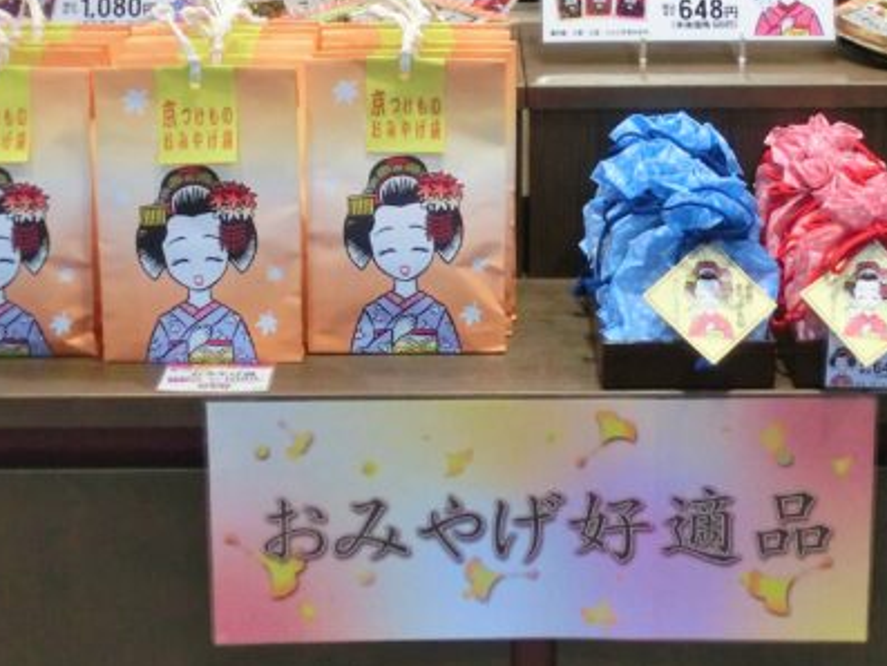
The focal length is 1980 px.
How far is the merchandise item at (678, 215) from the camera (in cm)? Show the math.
Edges: (678, 112), (678, 343)
True size ~ 20.5 cm
Size in the image = 343 - 112 = 231 px
Depth = focal length * true size / size in the image = 1980 * 20.5 / 231 = 175.7 cm
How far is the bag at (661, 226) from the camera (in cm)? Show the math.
Edges: (699, 119), (700, 359)
True size ~ 21.3 cm
Size in the image = sqrt((700 - 699)**2 + (359 - 119)**2) = 240 px
Depth = focal length * true size / size in the image = 1980 * 21.3 / 240 = 175.7 cm
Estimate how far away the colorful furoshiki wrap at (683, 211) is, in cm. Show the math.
Edges: (670, 113), (670, 343)
True size ~ 20.4 cm
Size in the image = 343 - 113 = 230 px
Depth = focal length * true size / size in the image = 1980 * 20.4 / 230 = 175.6 cm
